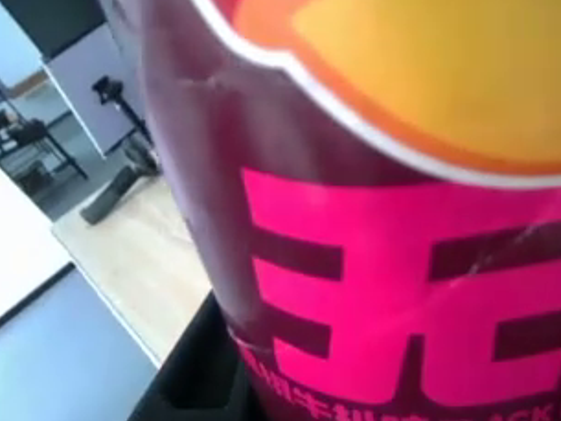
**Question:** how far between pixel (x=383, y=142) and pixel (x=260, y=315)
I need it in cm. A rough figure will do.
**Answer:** ~3 cm

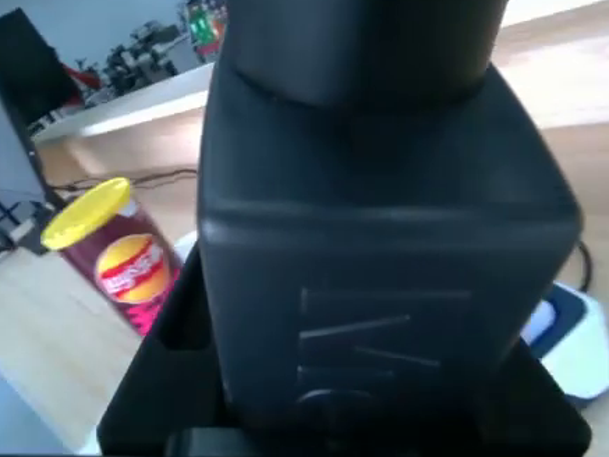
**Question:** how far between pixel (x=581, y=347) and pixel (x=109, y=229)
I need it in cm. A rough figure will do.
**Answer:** ~29 cm

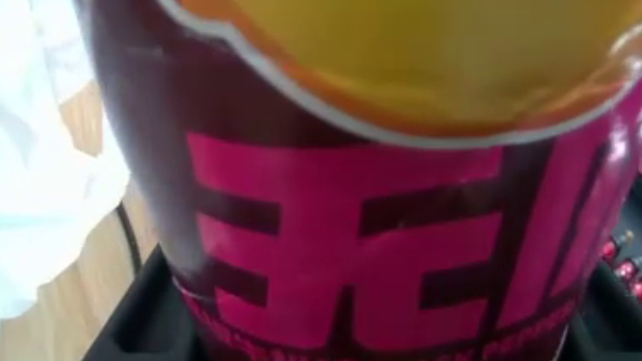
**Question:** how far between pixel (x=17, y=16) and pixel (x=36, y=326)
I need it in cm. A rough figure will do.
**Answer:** ~15 cm

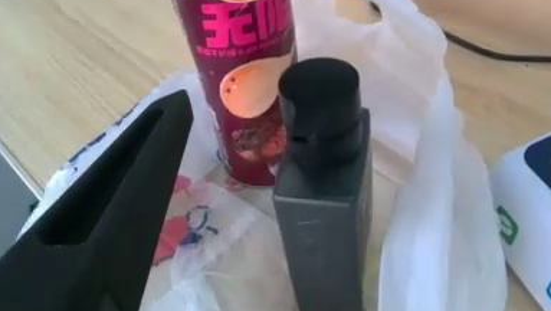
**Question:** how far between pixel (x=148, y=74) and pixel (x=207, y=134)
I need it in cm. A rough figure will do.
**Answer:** ~11 cm

